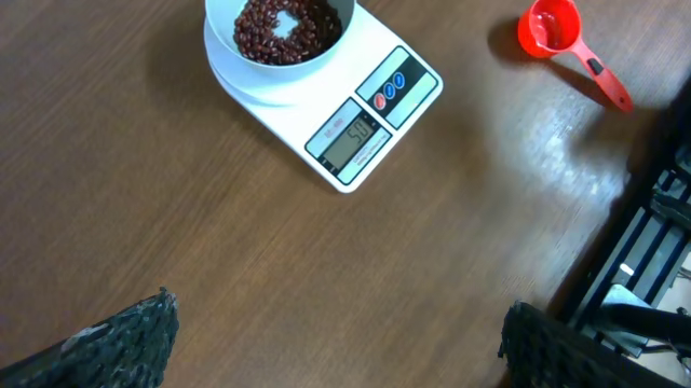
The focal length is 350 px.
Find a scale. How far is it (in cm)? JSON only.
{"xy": [341, 112], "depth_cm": 33.2}
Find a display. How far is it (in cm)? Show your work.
Location: (356, 135)
Edge pixels: (330, 162), (367, 123)
Span in the image = √((367 - 330)² + (162 - 123)²) = 54 px
Physical span ≈ 5.2 cm
Depth = focal length · physical span / span in the image = 350 · 5.2 / 54 = 33.7 cm
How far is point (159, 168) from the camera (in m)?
0.338
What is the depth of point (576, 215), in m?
0.351
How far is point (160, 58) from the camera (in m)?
0.356
